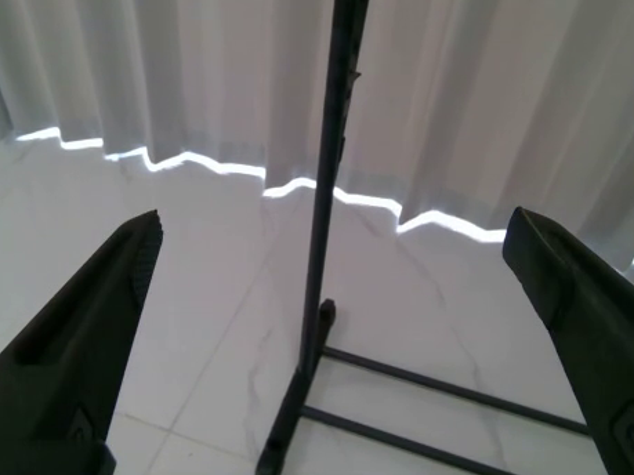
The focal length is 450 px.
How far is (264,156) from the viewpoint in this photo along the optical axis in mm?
1388

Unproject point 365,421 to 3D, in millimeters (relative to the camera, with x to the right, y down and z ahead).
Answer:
(89, 338, 826)

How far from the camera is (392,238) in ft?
4.106

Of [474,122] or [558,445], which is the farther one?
[474,122]

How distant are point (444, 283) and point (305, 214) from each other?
41.7cm

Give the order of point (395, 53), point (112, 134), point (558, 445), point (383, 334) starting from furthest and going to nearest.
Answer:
1. point (112, 134)
2. point (395, 53)
3. point (383, 334)
4. point (558, 445)

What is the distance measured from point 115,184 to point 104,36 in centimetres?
41.2

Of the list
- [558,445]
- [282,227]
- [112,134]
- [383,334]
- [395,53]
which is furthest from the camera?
[112,134]

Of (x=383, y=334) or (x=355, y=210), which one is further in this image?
(x=355, y=210)

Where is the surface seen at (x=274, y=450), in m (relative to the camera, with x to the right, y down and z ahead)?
(-0.070, 0.351, 0.735)

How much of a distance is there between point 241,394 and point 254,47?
886 mm

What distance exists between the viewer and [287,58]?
1170mm

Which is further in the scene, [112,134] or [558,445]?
[112,134]

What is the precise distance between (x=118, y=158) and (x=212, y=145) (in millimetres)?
301

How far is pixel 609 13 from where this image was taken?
963 mm

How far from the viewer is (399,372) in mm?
900

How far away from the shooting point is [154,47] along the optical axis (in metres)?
1.235

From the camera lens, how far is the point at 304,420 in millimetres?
812

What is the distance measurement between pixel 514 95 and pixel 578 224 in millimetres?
369

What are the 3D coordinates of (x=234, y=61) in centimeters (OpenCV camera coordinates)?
(-23.1, -49.3, 124.7)

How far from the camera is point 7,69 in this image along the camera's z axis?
4.317 feet

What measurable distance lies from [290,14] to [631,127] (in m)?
0.844

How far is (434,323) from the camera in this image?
1.031 meters
